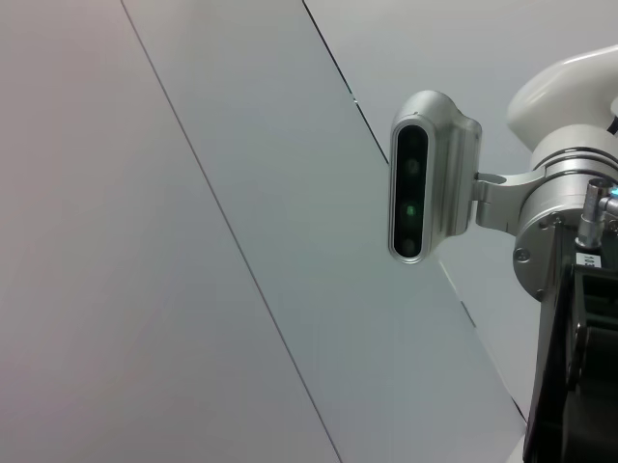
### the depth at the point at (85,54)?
53.7 cm

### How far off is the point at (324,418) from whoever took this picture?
58.1 cm

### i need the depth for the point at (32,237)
43.7 cm

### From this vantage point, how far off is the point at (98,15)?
56.1 cm

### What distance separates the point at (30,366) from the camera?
40.2 cm

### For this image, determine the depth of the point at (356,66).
83.9 cm

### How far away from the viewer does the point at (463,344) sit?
82.6 cm

